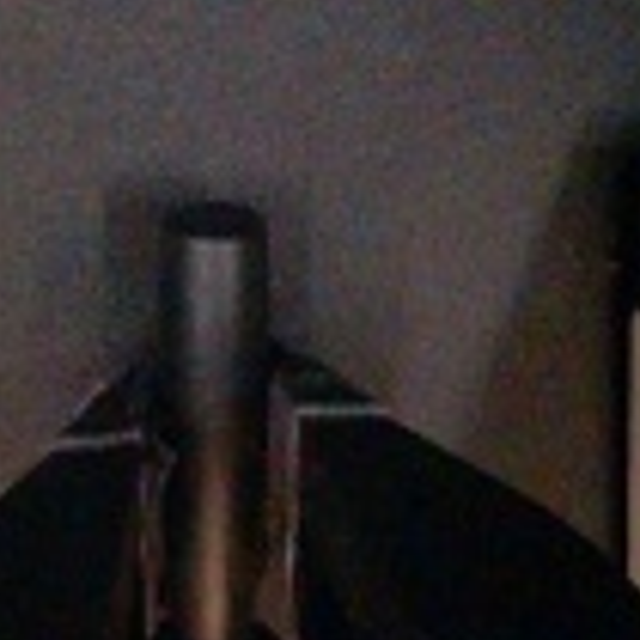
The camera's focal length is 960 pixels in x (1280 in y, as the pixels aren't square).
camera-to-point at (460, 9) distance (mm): 143
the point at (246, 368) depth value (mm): 126
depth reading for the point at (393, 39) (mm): 142
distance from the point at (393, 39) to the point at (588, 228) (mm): 38
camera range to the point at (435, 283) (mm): 150
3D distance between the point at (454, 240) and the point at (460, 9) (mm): 26
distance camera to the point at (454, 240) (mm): 149
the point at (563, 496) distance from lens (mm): 161
